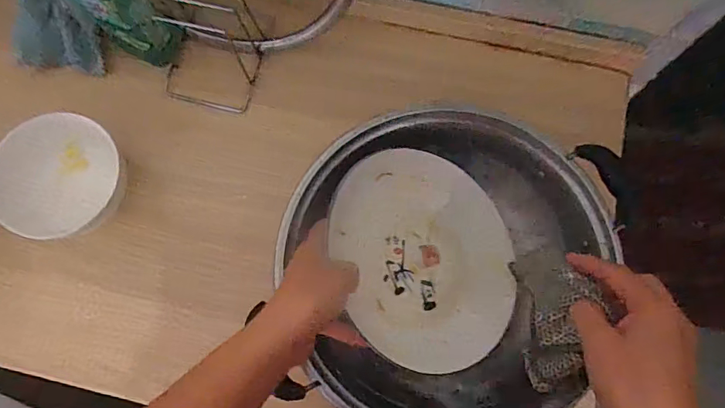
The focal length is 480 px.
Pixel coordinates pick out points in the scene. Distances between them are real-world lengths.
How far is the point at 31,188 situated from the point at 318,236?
0.326 metres

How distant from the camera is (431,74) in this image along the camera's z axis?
60.4 centimetres

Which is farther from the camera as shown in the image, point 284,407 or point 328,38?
point 328,38

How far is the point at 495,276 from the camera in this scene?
43.6cm

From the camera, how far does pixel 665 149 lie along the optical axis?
518 mm

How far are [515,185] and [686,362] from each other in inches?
7.93

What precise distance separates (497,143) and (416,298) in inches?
6.20

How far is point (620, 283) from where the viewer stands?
1.015 feet

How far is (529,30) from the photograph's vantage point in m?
0.561

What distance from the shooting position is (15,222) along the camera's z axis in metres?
0.474

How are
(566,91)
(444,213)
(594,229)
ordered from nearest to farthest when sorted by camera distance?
(594,229), (444,213), (566,91)

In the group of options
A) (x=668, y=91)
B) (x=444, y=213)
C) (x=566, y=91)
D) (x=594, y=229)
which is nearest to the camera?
(x=594, y=229)

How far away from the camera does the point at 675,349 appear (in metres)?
0.272

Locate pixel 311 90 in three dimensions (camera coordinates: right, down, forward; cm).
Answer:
(-6.2, -13.6, 57.2)

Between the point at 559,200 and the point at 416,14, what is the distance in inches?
11.59

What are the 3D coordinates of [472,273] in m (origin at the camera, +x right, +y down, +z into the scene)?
(0.101, 0.063, 0.436)

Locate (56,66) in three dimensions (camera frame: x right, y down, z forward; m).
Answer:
(-0.347, -0.157, 0.541)

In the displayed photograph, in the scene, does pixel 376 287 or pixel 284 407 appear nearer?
pixel 376 287

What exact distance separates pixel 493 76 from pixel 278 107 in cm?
26.7

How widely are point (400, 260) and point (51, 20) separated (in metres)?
0.468

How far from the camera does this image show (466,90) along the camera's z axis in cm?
60.3

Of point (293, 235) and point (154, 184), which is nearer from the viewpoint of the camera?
point (293, 235)

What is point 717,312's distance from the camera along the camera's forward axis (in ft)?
1.477
